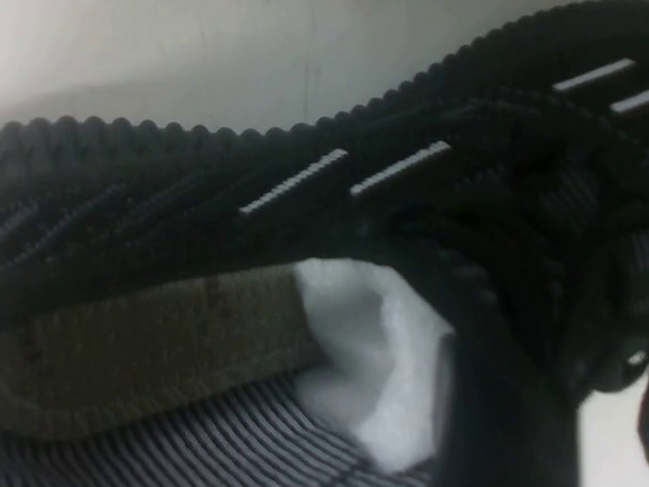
Prompt: The spot at (256, 70) or the spot at (612, 435), farther from camera?
Response: spot at (612, 435)

Prompt: The spot at (472, 406) or the spot at (295, 57), farther from camera?
Response: spot at (295, 57)

Prompt: What distance separates the spot at (90, 106) from the camera? [mm] Leave out the unit.
Response: 169

Prompt: What distance is there between the spot at (132, 26) and the spot at (90, 106)? [mm] Leave out the unit.
Response: 22

